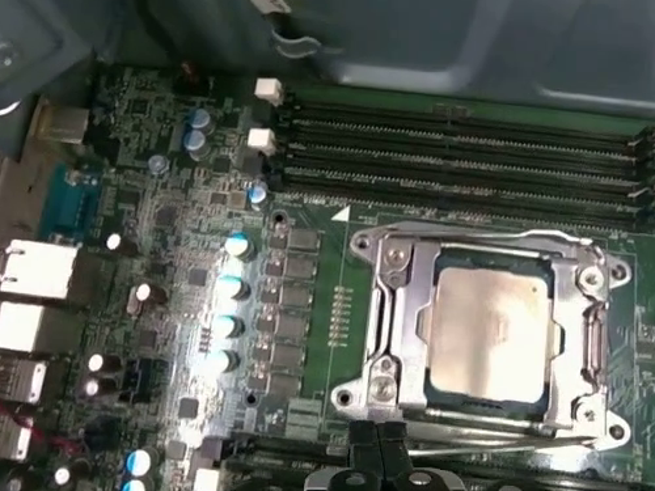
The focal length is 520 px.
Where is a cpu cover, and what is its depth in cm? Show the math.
Position in the image: (577, 331)
Edge pixels: (370, 315), (607, 342)
Apparent size = √((607 - 370)² + (342 - 315)²) = 239 px
Physical size ≈ 8.2 cm
Depth = focal length × physical size / apparent size = 520 × 8.2 / 239 = 17.8 cm
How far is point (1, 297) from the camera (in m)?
0.161
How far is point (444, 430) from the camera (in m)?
0.177
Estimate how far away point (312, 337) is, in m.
0.185
